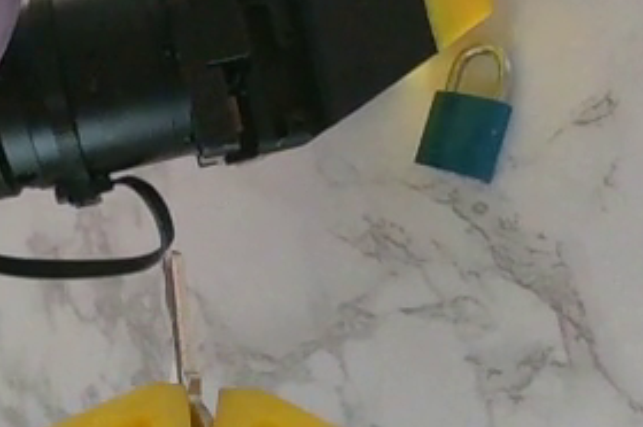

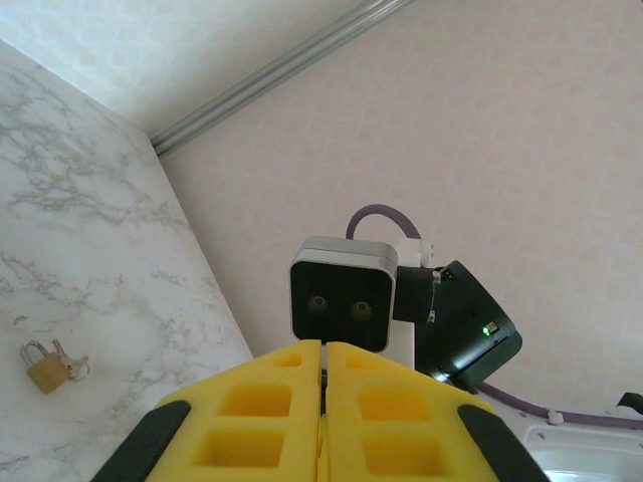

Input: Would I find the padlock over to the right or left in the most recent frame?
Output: Left
